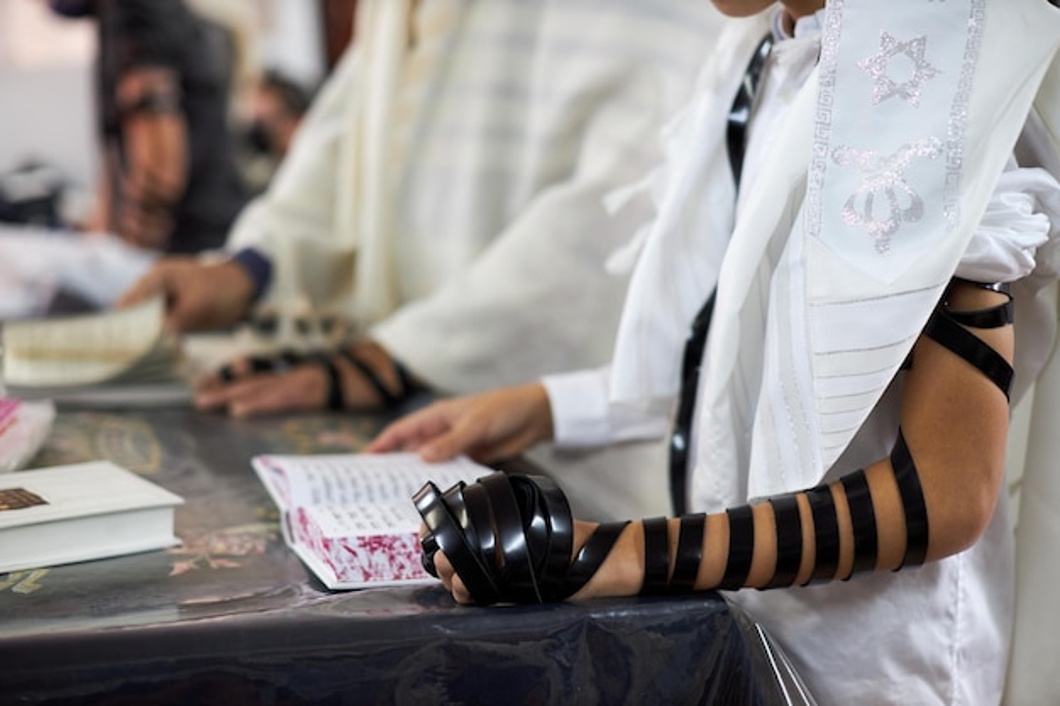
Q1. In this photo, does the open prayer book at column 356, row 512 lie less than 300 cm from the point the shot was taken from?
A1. yes

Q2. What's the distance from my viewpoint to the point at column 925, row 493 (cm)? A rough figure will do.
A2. The point at column 925, row 493 sits about 113 cm away.

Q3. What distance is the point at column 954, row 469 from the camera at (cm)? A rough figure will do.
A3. 113 cm.

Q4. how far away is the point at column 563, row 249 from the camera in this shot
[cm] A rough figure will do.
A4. Estimated at 184 cm.

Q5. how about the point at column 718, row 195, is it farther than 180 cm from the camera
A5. no

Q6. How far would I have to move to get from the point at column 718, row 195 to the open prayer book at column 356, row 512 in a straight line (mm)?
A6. Around 315 mm.

